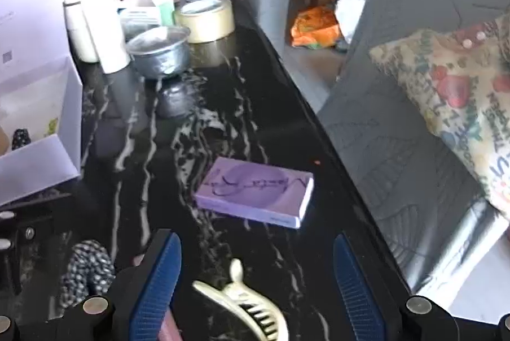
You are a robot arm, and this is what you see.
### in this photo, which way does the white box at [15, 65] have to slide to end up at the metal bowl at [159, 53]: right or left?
right

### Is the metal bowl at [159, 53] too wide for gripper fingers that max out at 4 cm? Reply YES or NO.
YES

